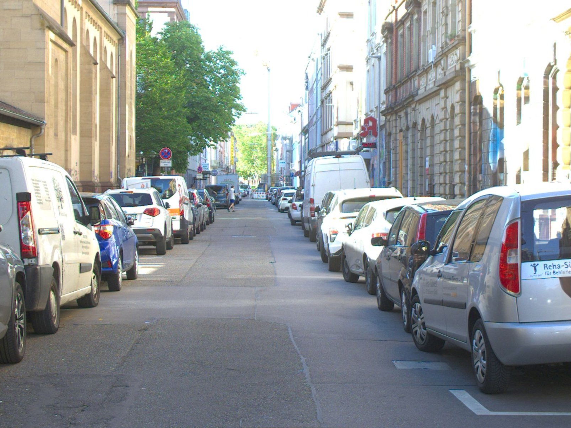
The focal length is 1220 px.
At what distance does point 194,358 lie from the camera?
37.7ft

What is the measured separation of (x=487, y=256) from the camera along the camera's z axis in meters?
9.73

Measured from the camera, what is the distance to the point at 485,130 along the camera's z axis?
104 feet

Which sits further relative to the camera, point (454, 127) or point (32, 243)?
point (454, 127)

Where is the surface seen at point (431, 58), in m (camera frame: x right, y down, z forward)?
(5.01, -5.28, 41.89)

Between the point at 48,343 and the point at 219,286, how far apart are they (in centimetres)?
763

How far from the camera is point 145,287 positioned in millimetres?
19897

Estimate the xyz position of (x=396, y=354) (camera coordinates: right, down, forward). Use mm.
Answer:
(1125, 1416, 12430)

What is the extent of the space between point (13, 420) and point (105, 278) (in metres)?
7.89

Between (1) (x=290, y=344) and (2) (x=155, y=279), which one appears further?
(2) (x=155, y=279)

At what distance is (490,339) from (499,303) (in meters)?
0.59

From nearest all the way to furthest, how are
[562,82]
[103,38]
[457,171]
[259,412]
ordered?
1. [259,412]
2. [562,82]
3. [457,171]
4. [103,38]

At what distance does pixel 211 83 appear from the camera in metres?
78.3

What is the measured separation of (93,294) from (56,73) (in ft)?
75.1

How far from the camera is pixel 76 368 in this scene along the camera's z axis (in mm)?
10765

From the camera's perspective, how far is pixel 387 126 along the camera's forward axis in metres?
54.4

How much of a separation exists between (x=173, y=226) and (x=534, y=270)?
20.3m

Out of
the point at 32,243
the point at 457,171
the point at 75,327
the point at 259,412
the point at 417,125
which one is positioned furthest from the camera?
the point at 417,125

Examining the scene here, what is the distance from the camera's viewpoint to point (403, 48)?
49547mm

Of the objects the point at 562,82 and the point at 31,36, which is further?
the point at 31,36

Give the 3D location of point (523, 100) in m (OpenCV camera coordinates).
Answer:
(5.21, -2.47, 26.90)

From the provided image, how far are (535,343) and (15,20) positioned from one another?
99.9 ft

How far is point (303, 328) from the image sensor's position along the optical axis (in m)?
14.5
